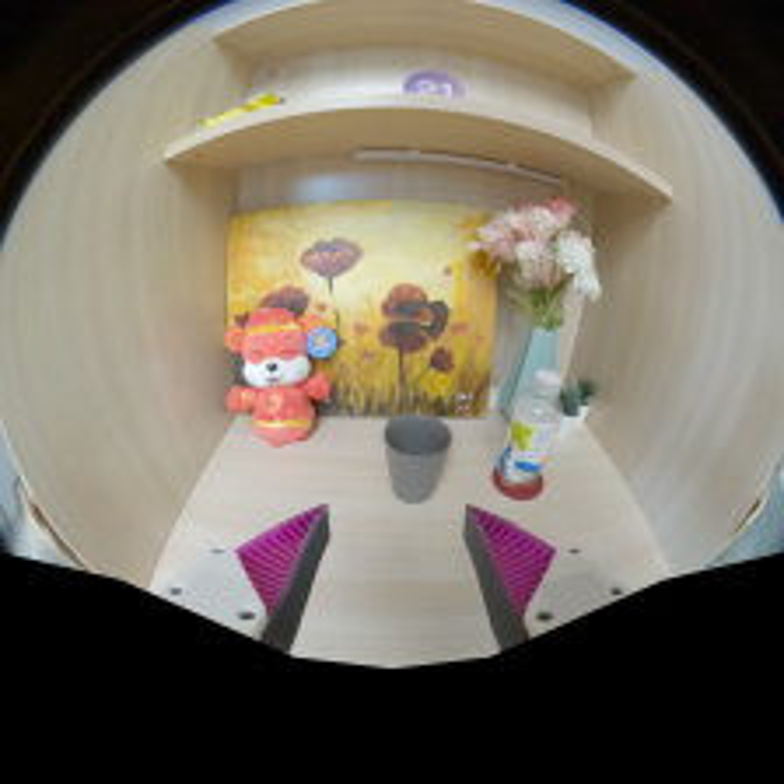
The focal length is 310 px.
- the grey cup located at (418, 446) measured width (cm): 6
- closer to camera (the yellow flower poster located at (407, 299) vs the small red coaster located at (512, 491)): small red coaster
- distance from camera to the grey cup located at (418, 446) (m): 0.44
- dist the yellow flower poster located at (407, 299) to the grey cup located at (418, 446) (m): 0.25
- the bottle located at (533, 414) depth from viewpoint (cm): 36
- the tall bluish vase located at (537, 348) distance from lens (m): 0.47
